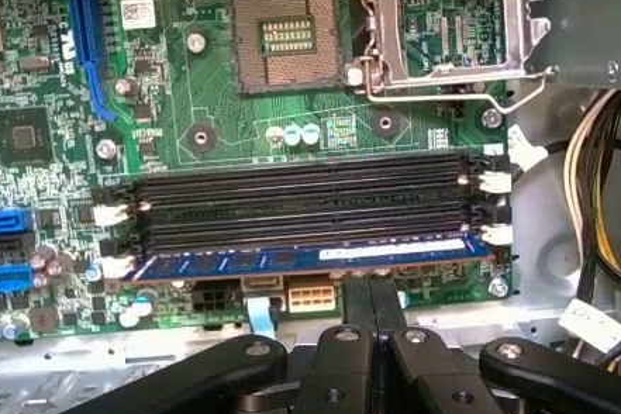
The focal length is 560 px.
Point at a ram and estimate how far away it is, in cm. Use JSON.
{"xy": [307, 256], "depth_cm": 21.0}
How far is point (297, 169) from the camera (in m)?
0.224
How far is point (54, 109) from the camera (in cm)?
22.4
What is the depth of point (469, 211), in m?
0.221
